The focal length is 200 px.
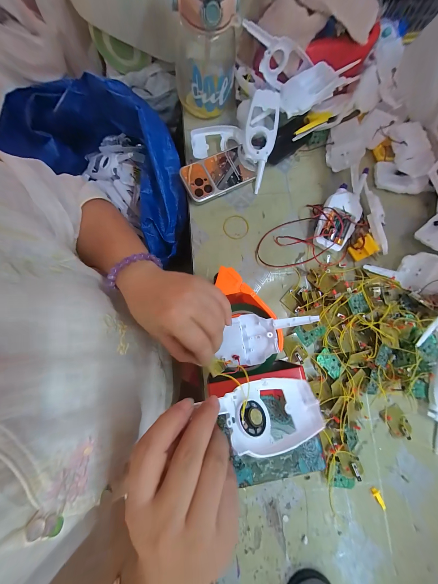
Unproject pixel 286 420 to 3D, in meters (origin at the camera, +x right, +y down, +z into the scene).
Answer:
(0.076, 0.146, 0.229)

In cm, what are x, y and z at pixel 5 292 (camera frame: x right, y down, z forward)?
(-15.9, 0.0, 15.0)

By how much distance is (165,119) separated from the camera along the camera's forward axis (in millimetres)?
543

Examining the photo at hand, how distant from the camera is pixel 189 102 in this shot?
40.6 centimetres

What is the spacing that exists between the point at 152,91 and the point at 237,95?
242mm

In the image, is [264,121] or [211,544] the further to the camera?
[264,121]

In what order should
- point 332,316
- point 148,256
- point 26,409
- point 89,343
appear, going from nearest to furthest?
point 26,409 < point 89,343 < point 148,256 < point 332,316

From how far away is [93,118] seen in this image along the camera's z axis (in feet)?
1.378

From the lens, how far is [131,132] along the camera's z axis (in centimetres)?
42.0

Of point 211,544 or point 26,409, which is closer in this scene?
point 211,544

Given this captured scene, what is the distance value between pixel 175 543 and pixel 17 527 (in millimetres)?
118

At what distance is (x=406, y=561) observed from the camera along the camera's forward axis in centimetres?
27.9

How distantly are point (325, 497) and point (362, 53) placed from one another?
72.9 cm

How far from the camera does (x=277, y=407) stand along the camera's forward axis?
232 mm

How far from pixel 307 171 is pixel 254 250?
0.689 ft

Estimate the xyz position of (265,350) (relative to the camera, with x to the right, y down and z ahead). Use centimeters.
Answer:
(6.3, 7.9, 27.3)

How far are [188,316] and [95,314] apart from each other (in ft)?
0.348

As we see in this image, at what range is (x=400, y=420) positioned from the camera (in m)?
0.314

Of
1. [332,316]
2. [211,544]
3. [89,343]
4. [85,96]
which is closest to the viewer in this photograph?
[211,544]

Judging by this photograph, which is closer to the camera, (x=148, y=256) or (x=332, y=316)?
(x=148, y=256)

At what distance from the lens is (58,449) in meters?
0.158

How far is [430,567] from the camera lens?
278 millimetres

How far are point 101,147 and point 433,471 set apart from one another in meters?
0.915
